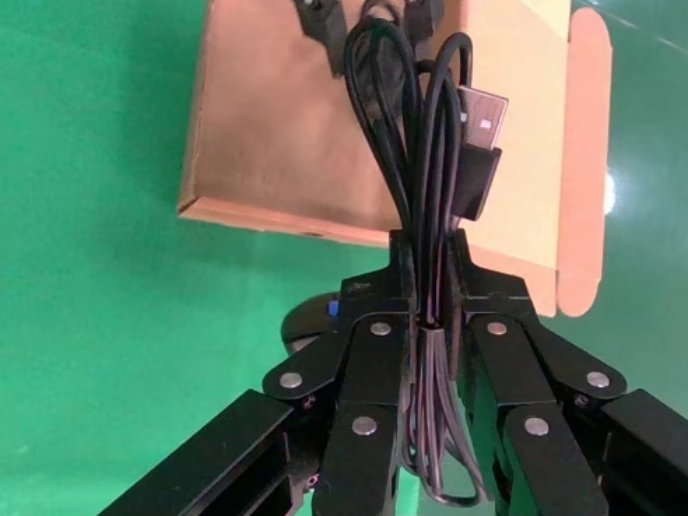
**What's the depth to pixel [18, 337]? No need to be exact.**
Approx. 36 centimetres.

**Along the viewing direction, how far away is pixel [516, 339]? No need to be exact.**
Approx. 11 centimetres.

**how far is pixel [52, 234] from pixel [588, 174] in real life
No need to be exact.**
Approx. 45 centimetres.

**which is deeper pixel [548, 428] or pixel [148, 403]**
Pixel [148, 403].

**Quick one: depth of pixel [588, 174]? No need to be exact.**
Approx. 56 centimetres.

**Would you say pixel [664, 281] or pixel [52, 234] is farther from the camera?**
Pixel [664, 281].

